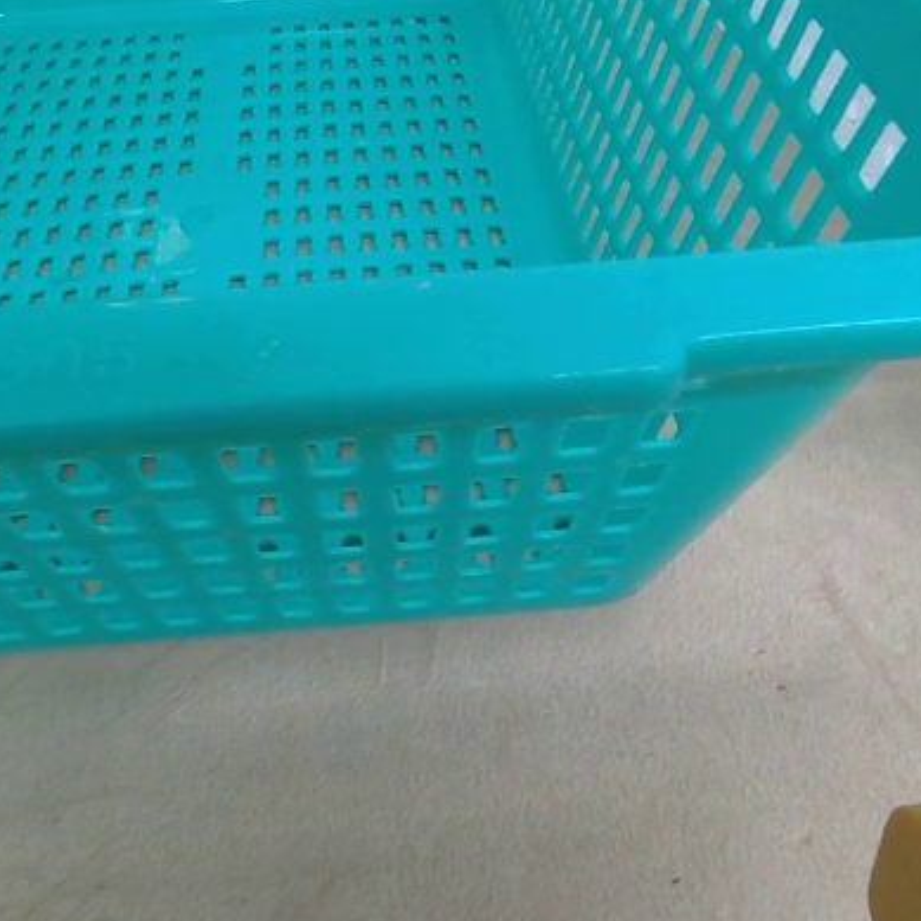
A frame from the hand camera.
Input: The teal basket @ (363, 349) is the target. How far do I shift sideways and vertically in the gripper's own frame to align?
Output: left 0.2 in; up 1.9 in
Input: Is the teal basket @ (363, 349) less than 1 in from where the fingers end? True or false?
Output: false
